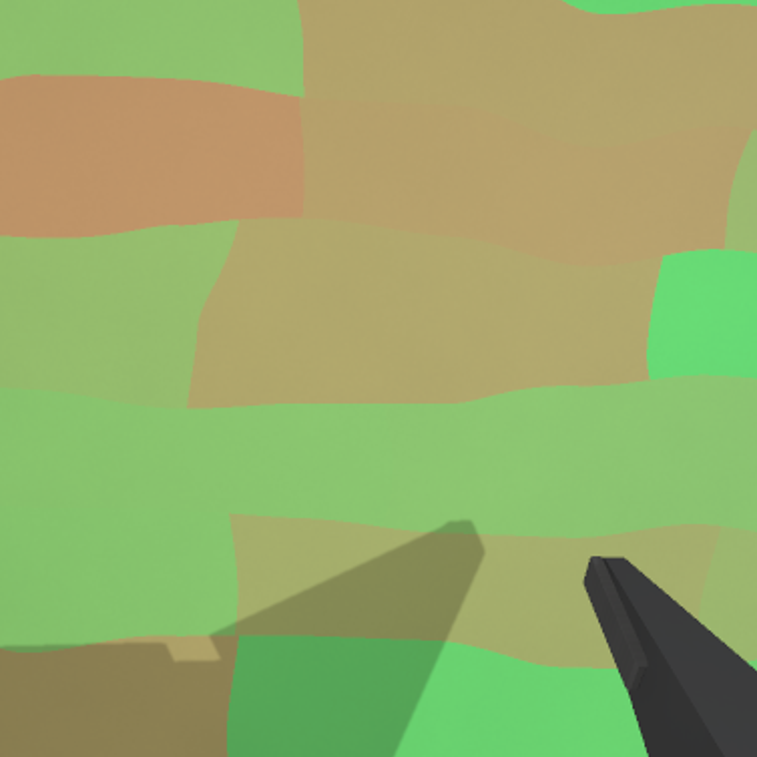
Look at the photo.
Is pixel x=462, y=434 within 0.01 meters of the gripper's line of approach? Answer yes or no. no
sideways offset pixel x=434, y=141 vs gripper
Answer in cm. 2.4 centimeters right
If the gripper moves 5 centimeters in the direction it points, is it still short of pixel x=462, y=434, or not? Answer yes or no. no
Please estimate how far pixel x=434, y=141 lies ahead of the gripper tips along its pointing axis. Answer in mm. 47 millimeters
